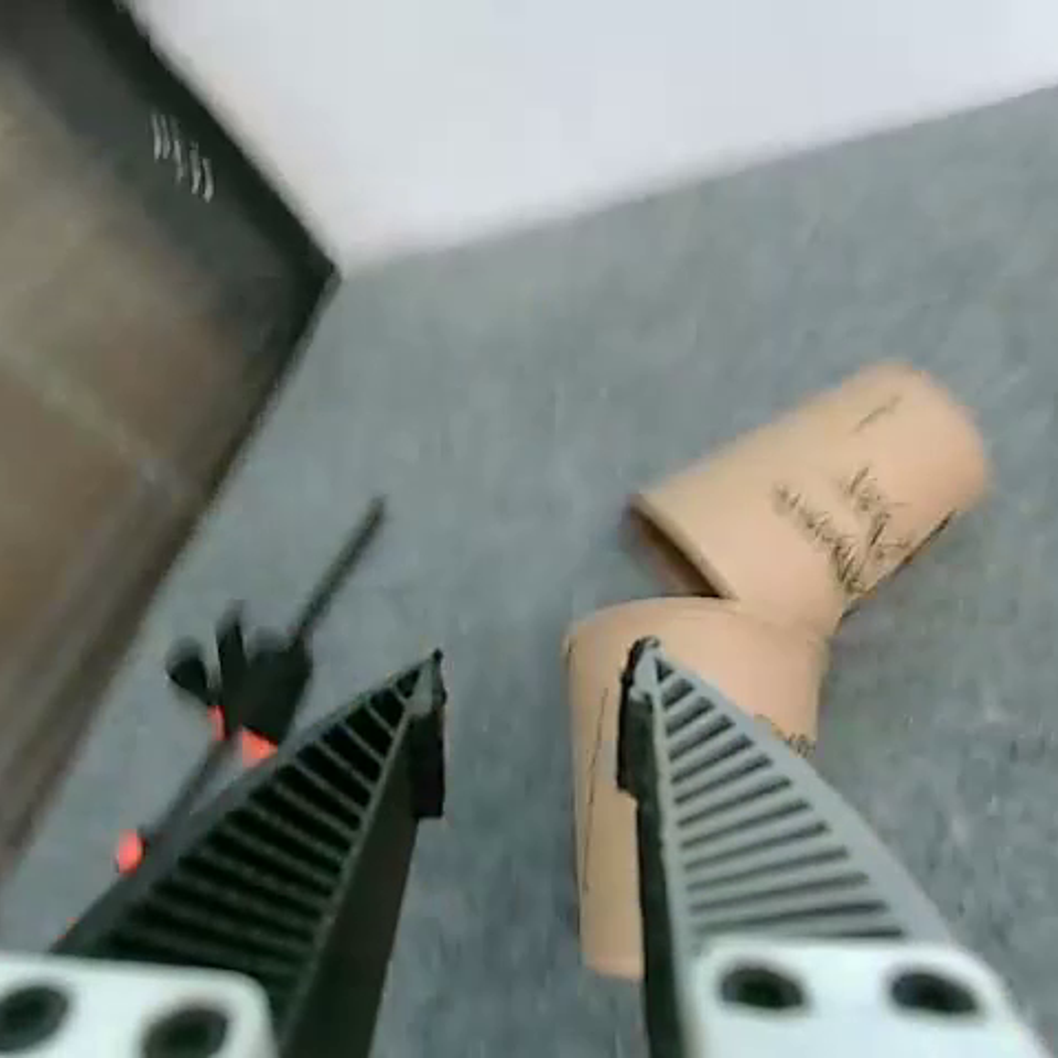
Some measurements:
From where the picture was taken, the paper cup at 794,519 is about 27.3 cm away.
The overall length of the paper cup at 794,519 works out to 9.2 cm.
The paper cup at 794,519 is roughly 5.5 cm across.
